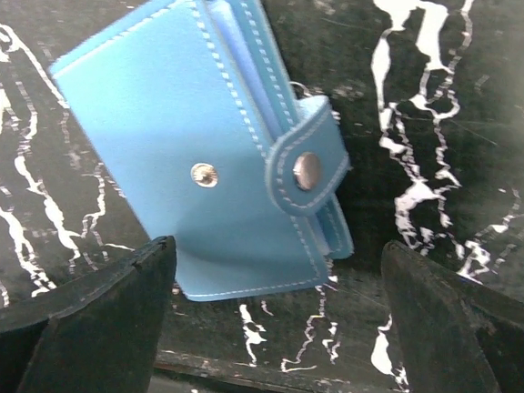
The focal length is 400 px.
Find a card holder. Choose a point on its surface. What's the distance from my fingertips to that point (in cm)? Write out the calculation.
Where the fingertips would meet: pixel (276, 249), depth ~ 14.9 cm
Card holder: pixel (205, 153), depth ~ 12.7 cm
Forward = object depth - fingertip depth = 12.7 - 14.9 = -2.2 cm
Right of the fingertips ~ -2.3 cm
Down from the fingertips ~ -3.3 cm
Total distance = sqrt(forward**2 + right**2 + down**2) = sqrt((-2.2)**2 + (-2.3)**2 + (-3.3)**2) = 4.6 cm
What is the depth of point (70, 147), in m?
0.172
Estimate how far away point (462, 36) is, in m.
0.113
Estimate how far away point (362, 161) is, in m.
0.139
